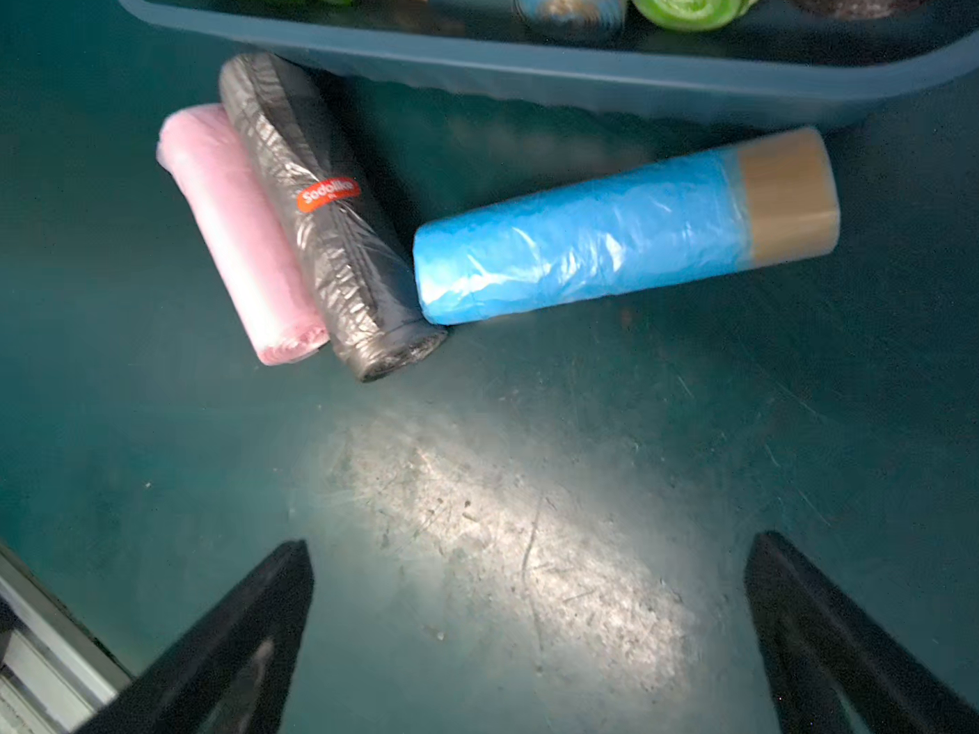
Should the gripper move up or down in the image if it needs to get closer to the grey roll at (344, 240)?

Up

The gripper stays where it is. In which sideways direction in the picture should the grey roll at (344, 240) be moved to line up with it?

Right

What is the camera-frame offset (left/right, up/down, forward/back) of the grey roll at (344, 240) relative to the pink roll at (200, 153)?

Right 83 millimetres; down 45 millimetres; back 33 millimetres

